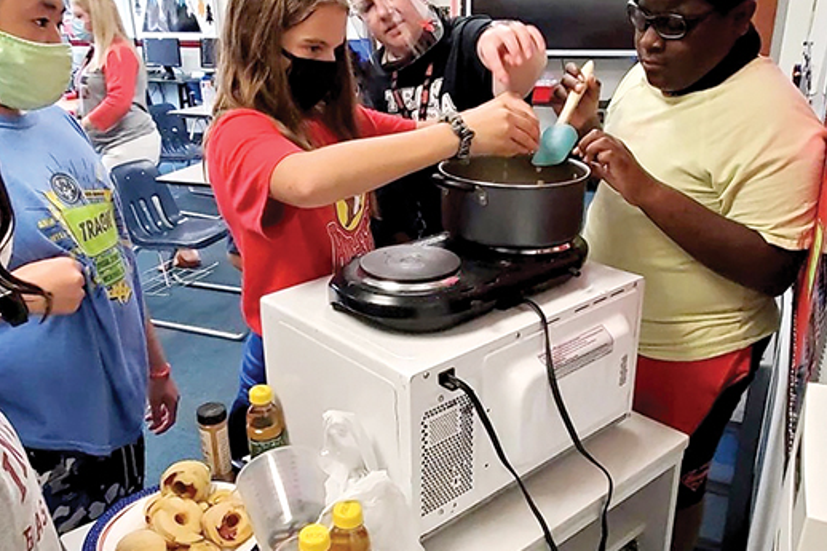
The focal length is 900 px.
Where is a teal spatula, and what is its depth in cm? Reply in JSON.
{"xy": [562, 130], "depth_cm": 156.5}
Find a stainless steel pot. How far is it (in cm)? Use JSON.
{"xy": [513, 202], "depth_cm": 145.5}
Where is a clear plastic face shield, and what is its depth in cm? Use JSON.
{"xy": [399, 19], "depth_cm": 207.9}
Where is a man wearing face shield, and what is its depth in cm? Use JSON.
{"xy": [427, 67], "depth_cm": 216.5}
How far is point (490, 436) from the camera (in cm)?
137.1
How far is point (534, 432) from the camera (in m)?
1.420
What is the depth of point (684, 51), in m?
1.638
